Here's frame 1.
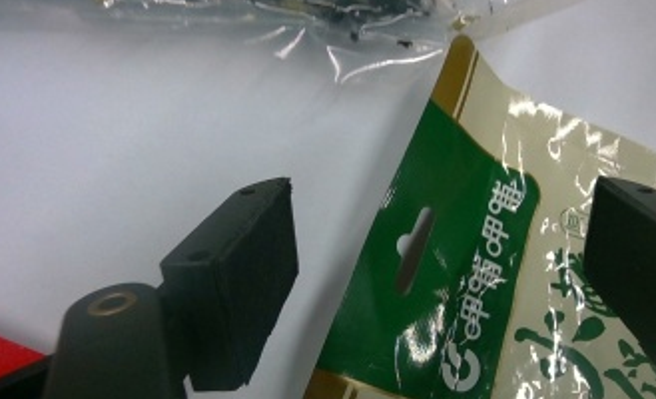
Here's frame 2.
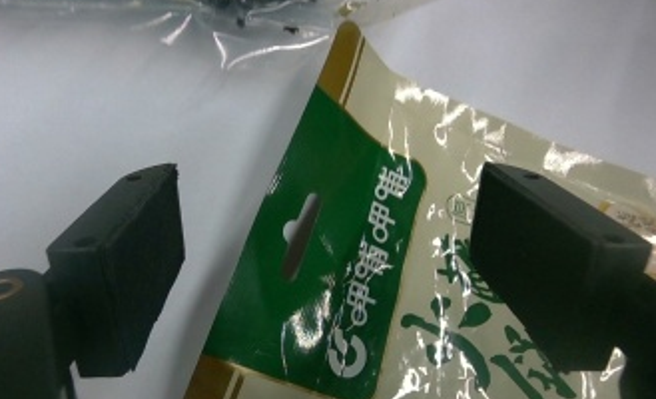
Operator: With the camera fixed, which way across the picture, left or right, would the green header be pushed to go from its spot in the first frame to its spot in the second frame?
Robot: Left.
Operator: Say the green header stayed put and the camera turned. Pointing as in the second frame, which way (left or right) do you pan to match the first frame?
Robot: Left.
